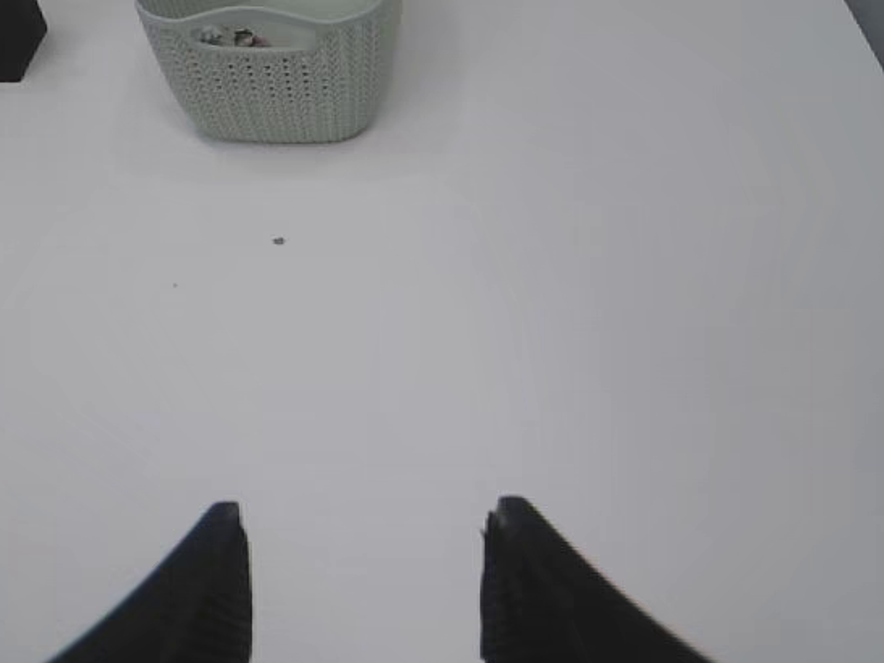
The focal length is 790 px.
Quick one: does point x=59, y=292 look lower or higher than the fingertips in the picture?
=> higher
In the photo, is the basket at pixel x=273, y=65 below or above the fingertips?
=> above
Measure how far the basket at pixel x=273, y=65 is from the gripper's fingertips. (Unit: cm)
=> 38.8 centimeters
